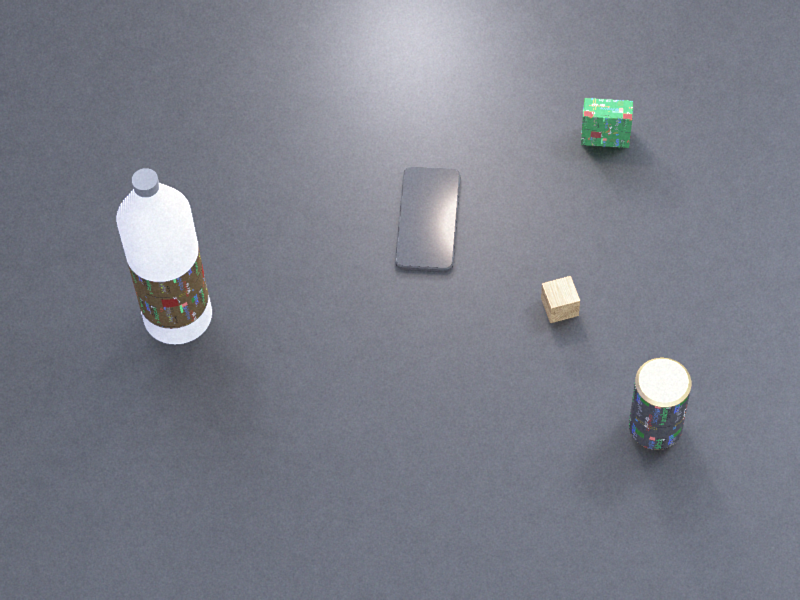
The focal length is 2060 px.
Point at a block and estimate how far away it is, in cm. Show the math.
Location: (560, 299)
Edge pixels: (555, 280), (565, 318)
Size in the image = √((565 − 555)² + (318 − 280)²) = 39 px
True size ≈ 5.1 cm
Distance = focal length × true size ÷ size in the image = 2060 × 5.1 ÷ 39 = 269.4 cm
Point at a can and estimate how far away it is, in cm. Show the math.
Location: (659, 403)
Edge pixels: (632, 399), (686, 408)
Size in the image = √((686 − 632)² + (408 − 399)²) = 55 px
True size ≈ 6.5 cm
Distance = focal length × true size ÷ size in the image = 2060 × 6.5 ÷ 55 = 243.5 cm
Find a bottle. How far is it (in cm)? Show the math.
Location: (164, 260)
Edge pixels: (128, 263), (198, 248)
Size in the image = √((198 − 128)² + (263 − 248)²) = 72 px
True size ≈ 8.6 cm
Distance = focal length × true size ÷ size in the image = 2060 × 8.6 ÷ 72 = 246.1 cm
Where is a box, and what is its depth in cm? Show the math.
Location: (607, 122)
Edge pixels: (582, 121), (631, 124)
Size in the image = √((631 − 582)² + (124 − 121)²) = 49 px
True size ≈ 6.4 cm
Distance = focal length × true size ÷ size in the image = 2060 × 6.4 ÷ 49 = 269.1 cm
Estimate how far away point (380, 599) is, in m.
2.43
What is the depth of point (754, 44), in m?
2.82
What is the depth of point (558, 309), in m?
2.58
